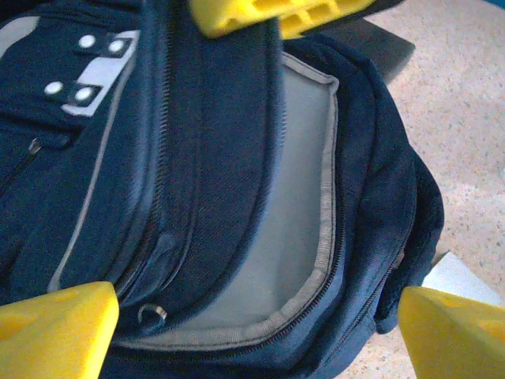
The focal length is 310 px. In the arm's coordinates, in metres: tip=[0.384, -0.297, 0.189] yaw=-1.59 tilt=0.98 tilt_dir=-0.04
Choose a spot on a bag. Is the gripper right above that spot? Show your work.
Bag: at (304, 213)
Where the gripper would land: (254, 336)
Offset right in the picture ~ 0.036 m
Offset up in the picture ~ 0.079 m
Picture right, in the arm's axes = (cos(yaw), sin(yaw)) = (cos(-1.59), sin(-1.59)) = (-0.019, -1.000)
Picture up, in the arm's axes = (-sin(yaw), cos(yaw)) = (1.000, -0.019)
Move = offset right * picture right + offset up * picture up = 0.036 * (-0.019, -1.000) + 0.079 * (1.000, -0.019) = (0.078, -0.038) m
Goal = tip + move = (0.384, -0.297) + (0.078, -0.038) = (0.462, -0.335) m
Distance to move = sqrt(0.078**2 + (-0.038)**2) = 0.087 m
Lined up (within 0.02 m)? 0.087 >= 0.02, so no
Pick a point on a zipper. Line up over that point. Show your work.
Zipper: at (34, 148)
Where the gripper would land: (254, 336)
Offset right in the picture ~ -0.180 m
Offset up in the picture ~ 0.133 m
Picture right, in the arm's axes = (cos(yaw), sin(yaw)) = (cos(-1.59), sin(-1.59)) = (-0.019, -1.000)
Picture up, in the arm's axes = (-sin(yaw), cos(yaw)) = (1.000, -0.019)
Move = offset right * picture right + offset up * picture up = -0.180 * (-0.019, -1.000) + 0.133 * (1.000, -0.019) = (0.136, 0.177) m
Goal = tip + move = (0.384, -0.297) + (0.136, 0.177) = (0.520, -0.120) m
Distance to move = sqrt(0.136**2 + 0.177**2) = 0.223 m
Lined up before the move (within 0.02 m)? 0.223 >= 0.02, so no
